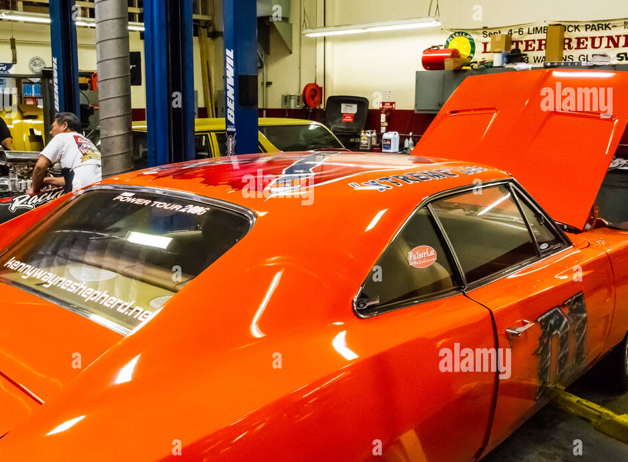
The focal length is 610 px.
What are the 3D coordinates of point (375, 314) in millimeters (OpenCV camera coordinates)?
(177, 241, 1781)

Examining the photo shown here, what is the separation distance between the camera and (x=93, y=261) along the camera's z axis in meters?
2.10

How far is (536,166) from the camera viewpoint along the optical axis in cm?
354

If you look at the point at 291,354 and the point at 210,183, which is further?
the point at 210,183

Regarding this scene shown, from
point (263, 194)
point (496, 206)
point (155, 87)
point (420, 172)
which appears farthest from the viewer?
point (155, 87)

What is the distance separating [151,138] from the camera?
4550mm

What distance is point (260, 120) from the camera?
24.5 feet

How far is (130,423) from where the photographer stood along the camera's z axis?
1.26 m

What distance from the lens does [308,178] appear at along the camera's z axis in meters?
2.16

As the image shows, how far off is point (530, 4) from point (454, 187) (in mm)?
8177

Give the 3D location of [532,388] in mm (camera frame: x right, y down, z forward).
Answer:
(801, 577, 2308)

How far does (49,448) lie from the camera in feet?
3.85

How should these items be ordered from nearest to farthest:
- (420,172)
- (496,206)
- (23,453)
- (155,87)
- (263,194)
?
1. (23,453)
2. (263,194)
3. (420,172)
4. (496,206)
5. (155,87)

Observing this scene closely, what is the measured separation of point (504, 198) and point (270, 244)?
1.35 metres

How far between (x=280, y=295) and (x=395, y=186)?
0.69 m

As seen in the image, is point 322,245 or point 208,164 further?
point 208,164

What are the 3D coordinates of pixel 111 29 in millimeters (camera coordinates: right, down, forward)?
(-1336, -1330, 3924)

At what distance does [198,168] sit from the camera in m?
2.42

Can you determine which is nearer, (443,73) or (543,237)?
(543,237)

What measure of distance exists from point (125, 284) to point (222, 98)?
37.3ft

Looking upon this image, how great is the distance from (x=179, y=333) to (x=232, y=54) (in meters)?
3.40

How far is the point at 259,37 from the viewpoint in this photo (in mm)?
12756

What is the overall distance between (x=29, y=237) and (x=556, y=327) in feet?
6.78
